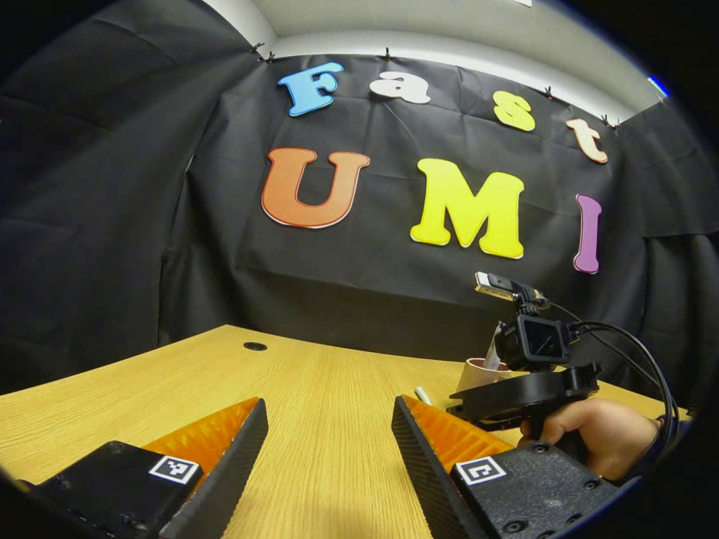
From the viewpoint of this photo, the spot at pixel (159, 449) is 6.3 centimeters away.
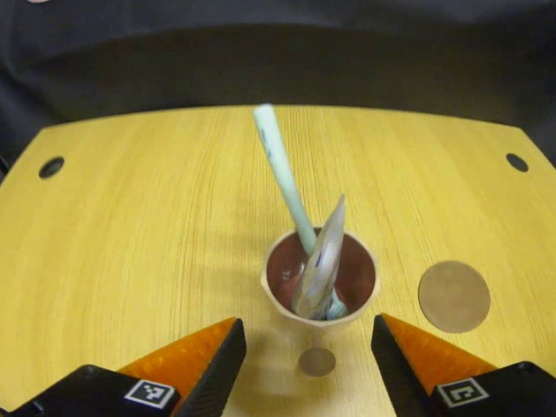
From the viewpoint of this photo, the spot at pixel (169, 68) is 37.3 centimeters away.
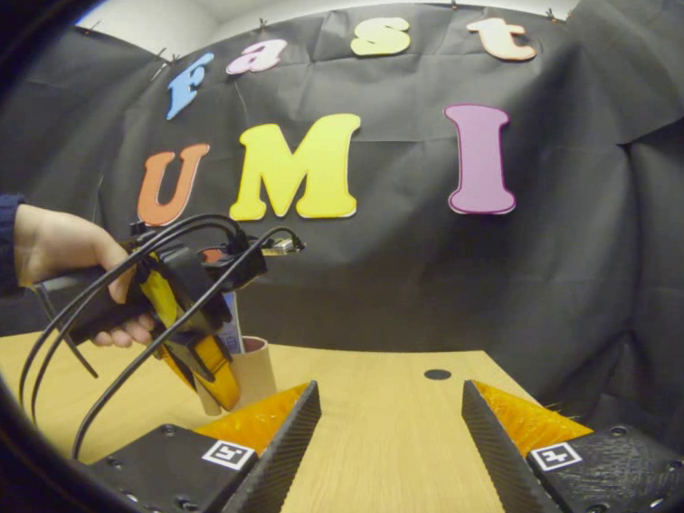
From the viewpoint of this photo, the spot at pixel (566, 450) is 4.9 centimeters away.
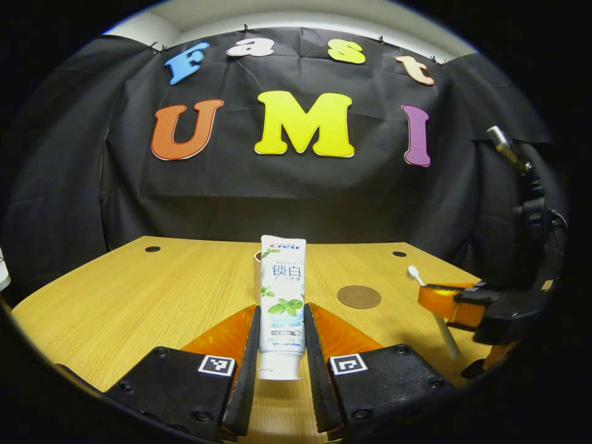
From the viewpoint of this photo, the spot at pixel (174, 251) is 51.9 centimeters away.
